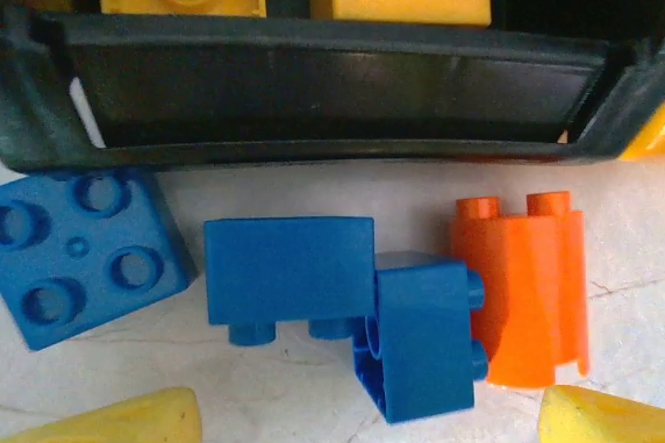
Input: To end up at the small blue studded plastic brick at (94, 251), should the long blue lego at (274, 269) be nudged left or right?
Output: Left
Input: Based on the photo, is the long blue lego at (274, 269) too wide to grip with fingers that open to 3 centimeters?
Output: No
